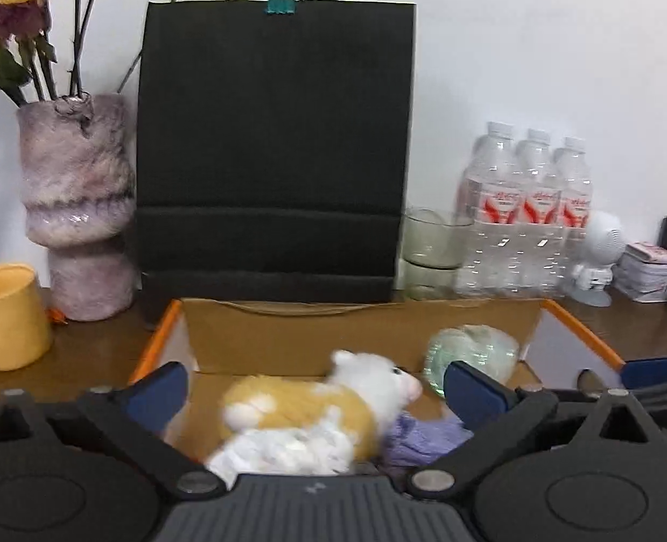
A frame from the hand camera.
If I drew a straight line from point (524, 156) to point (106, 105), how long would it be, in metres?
Straight line: 0.489 m.
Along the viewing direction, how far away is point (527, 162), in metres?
Close to 0.462 m.
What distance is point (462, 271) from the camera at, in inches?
Roughly 18.8 in.
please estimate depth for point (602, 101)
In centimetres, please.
Roughly 46.6 cm.
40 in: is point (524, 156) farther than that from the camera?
Nope
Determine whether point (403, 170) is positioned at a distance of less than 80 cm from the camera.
Yep
